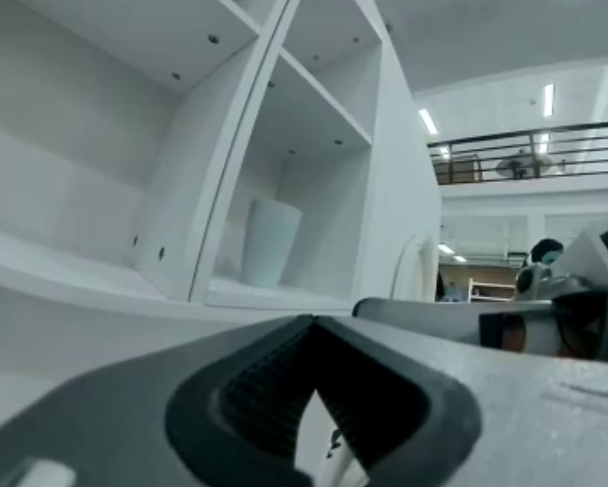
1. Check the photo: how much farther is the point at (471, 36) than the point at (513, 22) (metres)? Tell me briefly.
Just about 0.55 m.
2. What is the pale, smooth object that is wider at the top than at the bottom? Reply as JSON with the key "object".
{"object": "cup"}
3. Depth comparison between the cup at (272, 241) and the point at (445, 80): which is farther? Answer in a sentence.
The point at (445, 80) is further.
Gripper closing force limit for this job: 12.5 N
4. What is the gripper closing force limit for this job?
12.5 N
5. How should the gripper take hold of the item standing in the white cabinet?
Grip it gently around its sides and keep clear of the cabinet walls and the shelf above.
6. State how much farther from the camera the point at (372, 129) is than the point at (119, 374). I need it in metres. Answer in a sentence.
The point at (372, 129) is 0.39 m farther back.
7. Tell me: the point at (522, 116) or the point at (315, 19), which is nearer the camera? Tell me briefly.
The point at (315, 19), I think.
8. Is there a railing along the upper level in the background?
Yes, there is.
